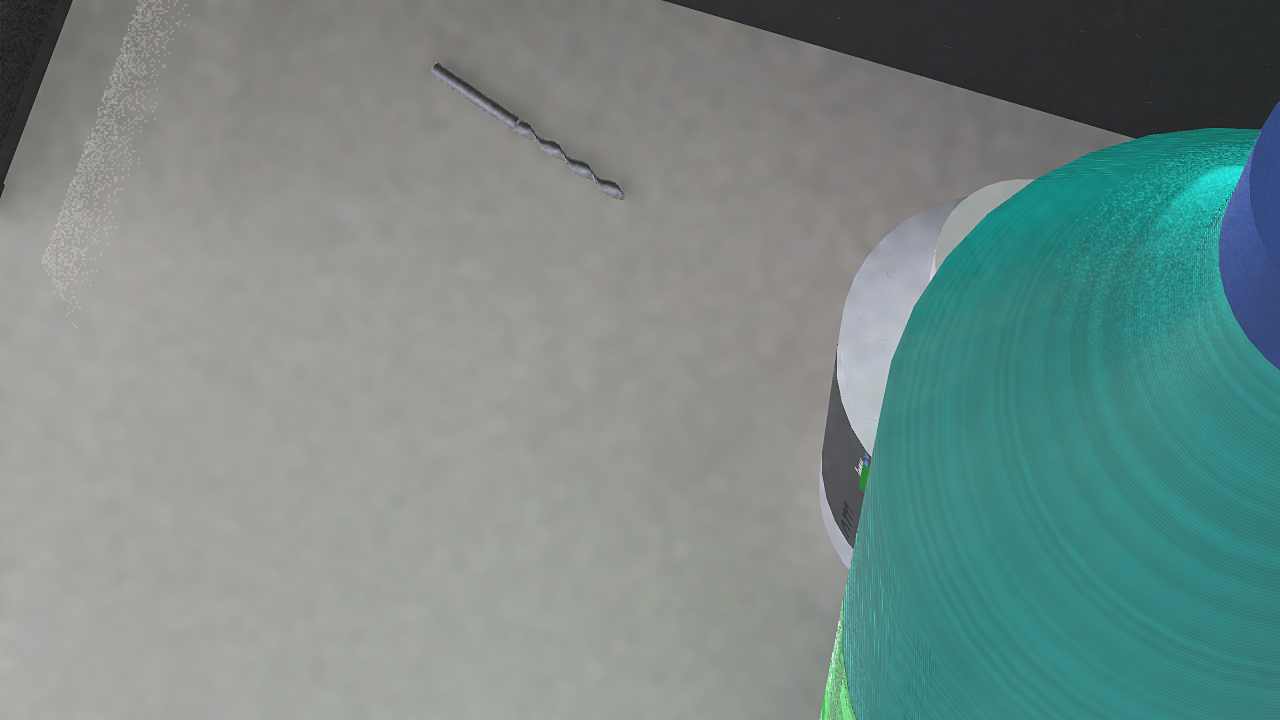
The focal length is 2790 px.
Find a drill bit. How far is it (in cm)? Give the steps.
Pixel: (521, 128)
Opposite edges: (433, 67), (624, 197)
Size in the image = sqrt((624 - 433)^2 + (197 - 67)^2) = 231 px
Real size ≈ 5.1 cm
Distance from the camera = focal length * real size / size in the image = 2790 * 5.1 / 231 = 61.6 cm
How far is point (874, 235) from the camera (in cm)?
59.2
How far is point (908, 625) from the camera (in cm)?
32.9
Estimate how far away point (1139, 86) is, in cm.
57.7
